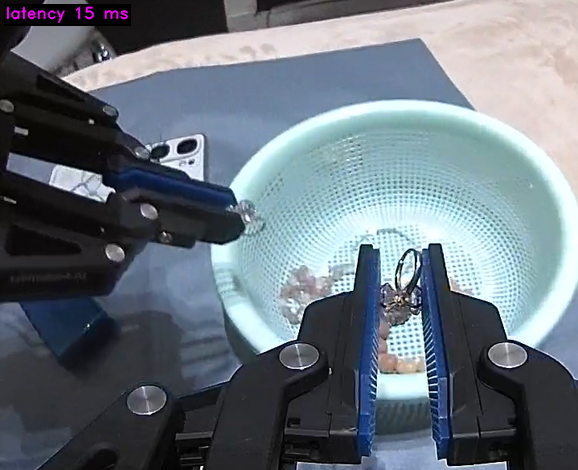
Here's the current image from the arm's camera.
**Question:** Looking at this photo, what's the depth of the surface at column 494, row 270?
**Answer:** ~31.0 cm

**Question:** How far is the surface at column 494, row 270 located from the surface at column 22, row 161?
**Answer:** ~45.5 cm

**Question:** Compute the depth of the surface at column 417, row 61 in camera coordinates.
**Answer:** ~50.1 cm

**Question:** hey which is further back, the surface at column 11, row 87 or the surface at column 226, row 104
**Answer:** the surface at column 226, row 104

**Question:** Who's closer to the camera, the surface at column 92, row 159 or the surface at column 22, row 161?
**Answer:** the surface at column 92, row 159

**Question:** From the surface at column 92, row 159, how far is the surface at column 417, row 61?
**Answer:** ~40.9 cm

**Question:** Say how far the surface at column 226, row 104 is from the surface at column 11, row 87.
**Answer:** ~31.5 cm

